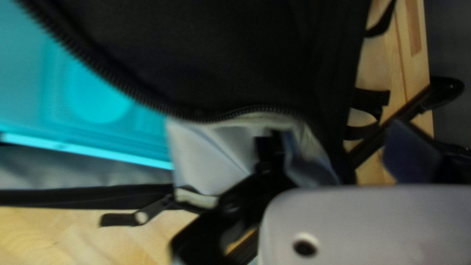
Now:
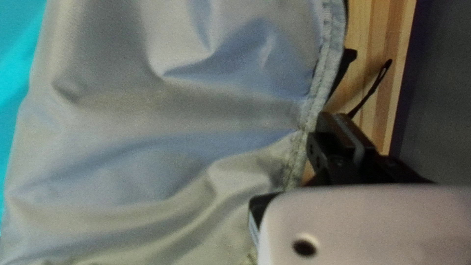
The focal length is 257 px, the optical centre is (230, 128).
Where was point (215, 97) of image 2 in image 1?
out of view
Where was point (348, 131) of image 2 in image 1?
on the gripper
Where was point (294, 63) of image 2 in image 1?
out of view
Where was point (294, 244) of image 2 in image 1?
on the gripper
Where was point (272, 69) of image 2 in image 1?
out of view
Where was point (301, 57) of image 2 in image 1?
out of view
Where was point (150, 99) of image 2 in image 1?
out of view
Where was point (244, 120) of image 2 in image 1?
out of view
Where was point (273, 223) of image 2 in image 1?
on the gripper
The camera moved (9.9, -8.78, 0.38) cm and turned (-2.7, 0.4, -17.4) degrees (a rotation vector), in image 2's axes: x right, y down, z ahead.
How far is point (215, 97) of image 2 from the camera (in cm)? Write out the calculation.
Match in image 1: out of view, so can't triangulate
Estimated depth ≈ 14.2 cm
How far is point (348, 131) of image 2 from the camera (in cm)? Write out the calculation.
Match in image 1: it moves with the camera, so can't triangulate
Estimated depth ≈ 13.6 cm
